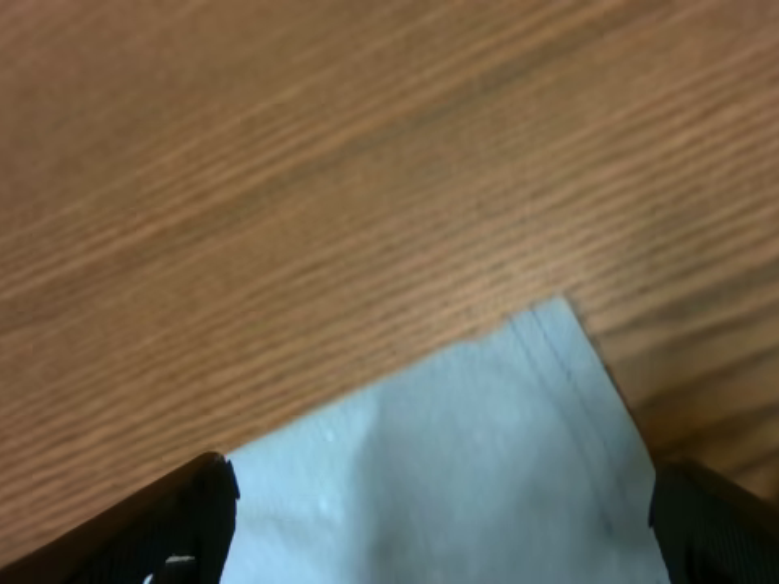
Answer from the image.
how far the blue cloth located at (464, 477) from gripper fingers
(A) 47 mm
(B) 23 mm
A
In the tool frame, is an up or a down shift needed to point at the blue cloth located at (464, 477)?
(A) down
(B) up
A
